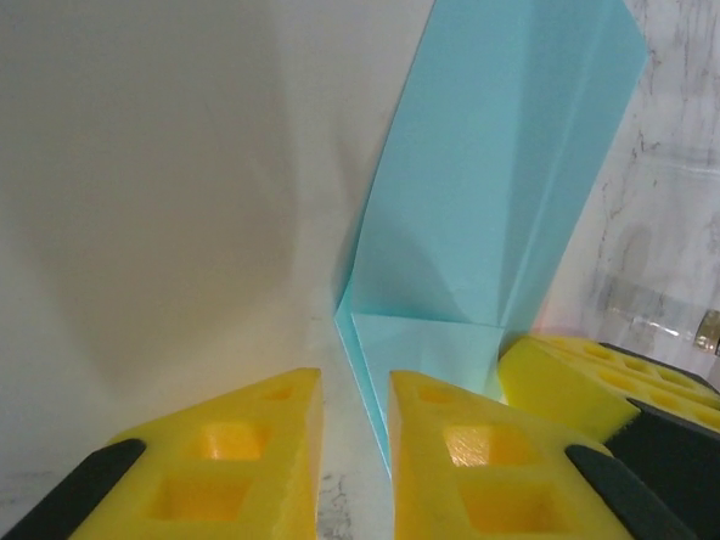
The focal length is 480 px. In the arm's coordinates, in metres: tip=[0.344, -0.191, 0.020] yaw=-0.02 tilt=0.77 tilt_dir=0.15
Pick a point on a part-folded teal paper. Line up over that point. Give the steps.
Part-folded teal paper: pixel (532, 54)
Where the gripper would land: (325, 372)
Offset right in the image ≈ 0.068 m
Offset up in the image ≈ 0.062 m
Image right, in the arm's axes = (cos(yaw), sin(yaw)) = (cos(-0.02), sin(-0.02)) = (1.000, -0.020)
Image up, in the arm's axes = (-sin(yaw), cos(yaw)) = (0.020, 1.000)
Move = offset right · image right + offset up · image up = 0.068 · (1.000, -0.020) + 0.062 · (0.020, 1.000) = (0.069, 0.061) m
Target = tip + move = (0.344, -0.191) + (0.069, 0.061) = (0.413, -0.130) m
Length of the move = √(0.069² + 0.061²) = 0.092 m
Lined up before the move (within 0.02 m)? 0.092 ≥ 0.02, so no
